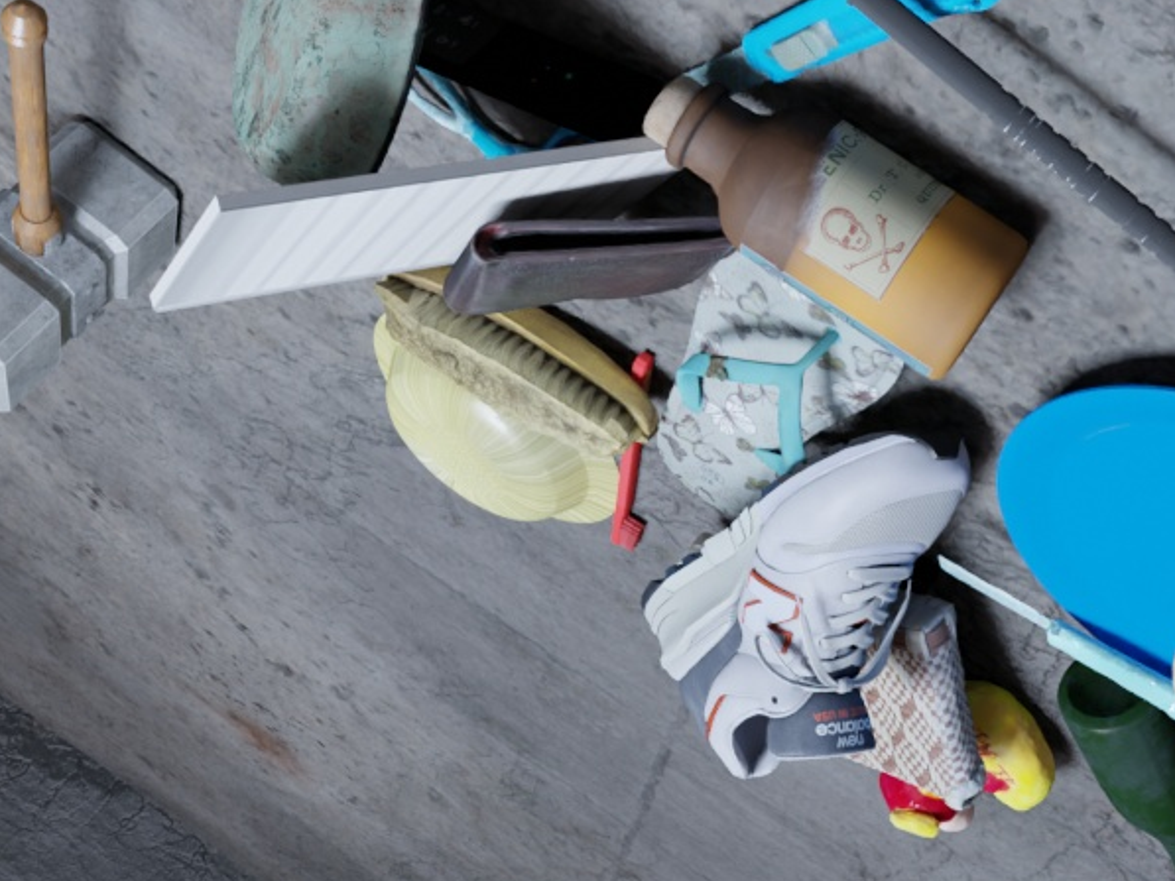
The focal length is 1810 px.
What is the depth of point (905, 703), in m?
0.973
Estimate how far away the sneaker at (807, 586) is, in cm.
88.2
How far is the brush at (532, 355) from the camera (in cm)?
98.4
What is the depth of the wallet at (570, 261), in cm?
80.5
